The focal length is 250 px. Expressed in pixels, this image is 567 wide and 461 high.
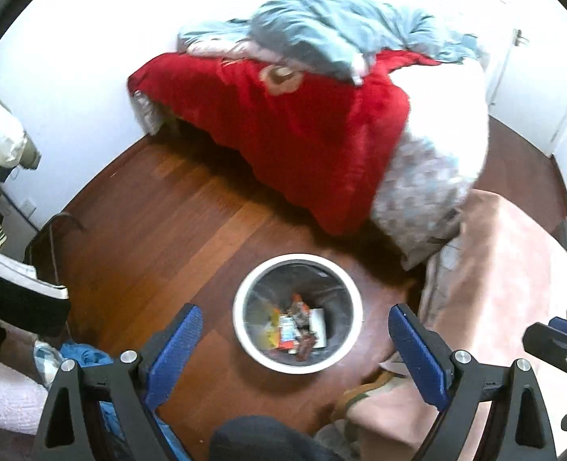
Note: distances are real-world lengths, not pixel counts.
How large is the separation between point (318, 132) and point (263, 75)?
0.262 m

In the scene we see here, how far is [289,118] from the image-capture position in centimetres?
63.0

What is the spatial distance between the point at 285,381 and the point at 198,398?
276mm

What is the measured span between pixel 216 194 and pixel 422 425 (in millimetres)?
1029

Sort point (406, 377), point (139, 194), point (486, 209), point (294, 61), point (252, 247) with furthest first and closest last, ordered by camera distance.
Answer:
1. point (139, 194)
2. point (252, 247)
3. point (294, 61)
4. point (486, 209)
5. point (406, 377)

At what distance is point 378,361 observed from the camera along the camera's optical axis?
62.7 cm

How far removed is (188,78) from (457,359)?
1.101m

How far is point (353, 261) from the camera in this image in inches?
32.41

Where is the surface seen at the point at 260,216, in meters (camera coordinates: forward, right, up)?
(0.950, -0.088, 0.055)

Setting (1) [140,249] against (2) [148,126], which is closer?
(1) [140,249]

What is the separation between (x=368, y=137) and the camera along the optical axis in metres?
0.522

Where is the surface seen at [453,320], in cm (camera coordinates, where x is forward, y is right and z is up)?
(33.1, 29.4, -15.5)

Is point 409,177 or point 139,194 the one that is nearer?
point 409,177

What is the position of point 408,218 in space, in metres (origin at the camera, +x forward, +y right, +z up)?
(0.565, 0.316, 0.031)

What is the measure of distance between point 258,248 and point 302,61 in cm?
62.5

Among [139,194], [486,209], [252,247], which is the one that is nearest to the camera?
[486,209]

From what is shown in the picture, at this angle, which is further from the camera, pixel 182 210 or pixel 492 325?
pixel 182 210

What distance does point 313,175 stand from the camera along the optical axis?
27.77 inches

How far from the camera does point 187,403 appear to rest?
570 mm

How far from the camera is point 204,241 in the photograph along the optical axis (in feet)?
2.939

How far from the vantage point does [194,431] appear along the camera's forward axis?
1.691 feet

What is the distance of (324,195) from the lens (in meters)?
0.724

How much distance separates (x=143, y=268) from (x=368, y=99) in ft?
3.067
